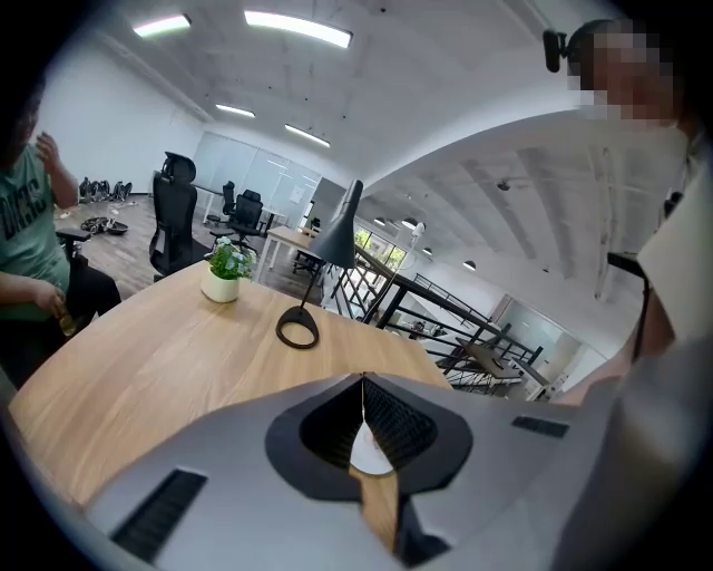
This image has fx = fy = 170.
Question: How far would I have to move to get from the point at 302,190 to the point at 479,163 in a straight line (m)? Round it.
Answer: I get 4.60m.

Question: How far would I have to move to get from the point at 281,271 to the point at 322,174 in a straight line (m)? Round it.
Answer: I get 3.64m.

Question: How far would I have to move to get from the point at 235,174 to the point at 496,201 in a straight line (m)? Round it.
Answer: I get 6.71m.

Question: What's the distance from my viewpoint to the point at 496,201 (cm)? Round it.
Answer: Roughly 278cm from the viewpoint.

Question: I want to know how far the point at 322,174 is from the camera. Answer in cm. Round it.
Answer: Close to 454cm.

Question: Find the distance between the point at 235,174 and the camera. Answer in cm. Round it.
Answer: The depth is 367cm.

